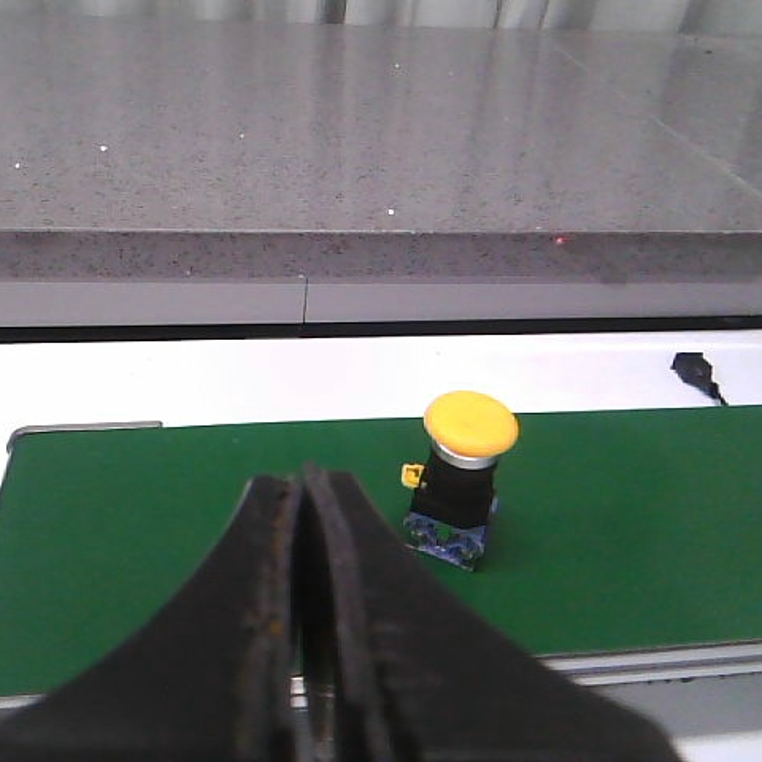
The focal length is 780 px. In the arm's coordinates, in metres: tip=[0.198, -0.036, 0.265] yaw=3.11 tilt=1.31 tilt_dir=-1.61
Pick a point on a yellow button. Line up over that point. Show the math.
Yellow button: pixel (473, 424)
Where the gripper would land: below the image
Error right in the image ≈ 0.084 m
Error up in the image ≈ 0.174 m
Image right, in the arm's axes = (cos(yaw), sin(yaw)) = (cos(3.11), sin(3.11)) = (-1.000, 0.032)
Image up, in the arm's axes = (-sin(yaw), cos(yaw)) = (-0.032, -1.000)
Move = error right · image right + error up · image up = 0.084 · (-1.000, 0.032) + 0.174 · (-0.032, -1.000) = (-0.090, -0.171) m
New position = tip + move = (0.198, -0.036) + (-0.090, -0.171) = (0.108, -0.207) m
Length of the move = √((-0.090)² + (-0.171)²) = 0.193 m
Lined up before moving (within 0.02 m)? 0.193 ≥ 0.02, so no
